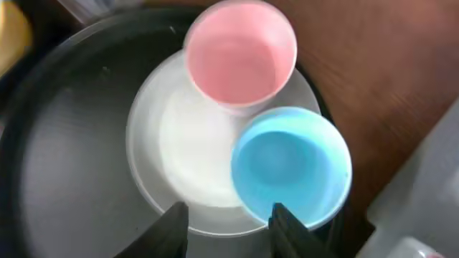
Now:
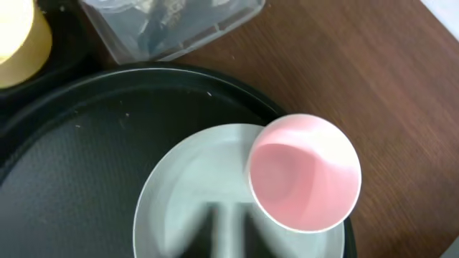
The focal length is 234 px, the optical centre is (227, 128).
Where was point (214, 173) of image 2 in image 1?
[192, 98]
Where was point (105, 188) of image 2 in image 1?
[104, 133]
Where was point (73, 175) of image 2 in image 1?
[77, 130]
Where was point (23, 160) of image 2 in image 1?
[37, 127]
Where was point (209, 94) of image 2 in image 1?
[172, 28]
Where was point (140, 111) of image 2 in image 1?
[116, 62]
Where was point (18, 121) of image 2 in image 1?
[20, 95]
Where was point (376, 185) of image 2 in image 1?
[354, 71]
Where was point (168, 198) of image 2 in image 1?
[155, 128]
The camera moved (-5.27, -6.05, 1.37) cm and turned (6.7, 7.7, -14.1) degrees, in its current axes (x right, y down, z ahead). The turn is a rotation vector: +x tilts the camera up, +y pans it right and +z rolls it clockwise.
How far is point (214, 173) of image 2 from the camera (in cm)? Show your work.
In image 1: (192, 98)
Lens distortion: small
Corrected for the turn = (192, 98) rotated by (-6.7, -7.7, 14.1) degrees = (165, 113)
Disparity in y = 113 - 173 = -60 px
Pixels from centre = 113 - 128 = -15 px
Depth = (focal length * move down - pixels from centre * move ahead) / disparity = (234 * (-6.05) - (-15) * 1.37) / (-60) = (-1415.7 - (-20.55)) / (-60) = -1395.15 / (-60) = 23.3 cm
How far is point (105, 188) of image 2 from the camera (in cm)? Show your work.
In image 1: (104, 133)
Lens distortion: small
Corrected for the turn = (104, 133) rotated by (-6.7, -7.7, 14.1) degrees = (60, 125)
Disparity in y = 125 - 188 = -63 px
Pixels from centre = 125 - 128 = -3 px
Depth = (focal length * move down - pixels from centre * move ahead) / disparity = (234 * (-6.05) - (-3) * 1.37) / (-63) = (-1415.7 - (-4.11)) / (-63) = -1411.59 / (-63) = 22.4 cm
